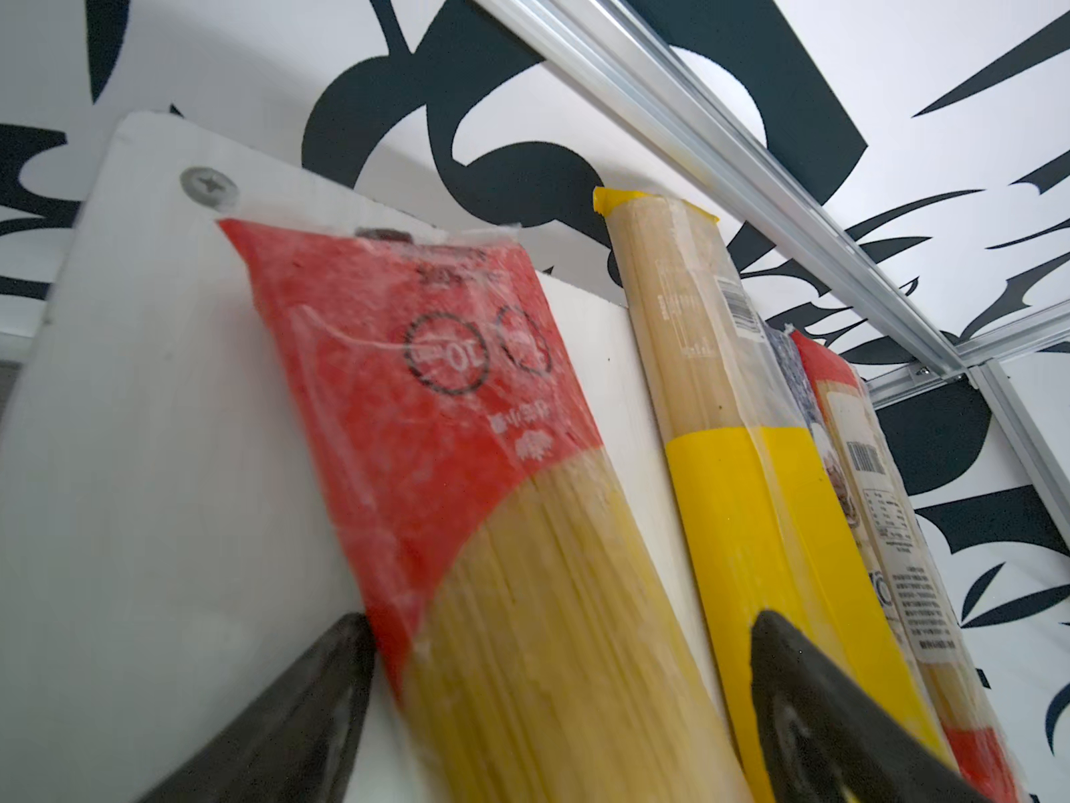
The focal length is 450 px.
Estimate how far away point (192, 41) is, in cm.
20.3
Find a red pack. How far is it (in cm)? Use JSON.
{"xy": [426, 363], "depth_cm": 10.5}
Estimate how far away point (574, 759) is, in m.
0.087
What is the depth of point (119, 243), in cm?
9.6
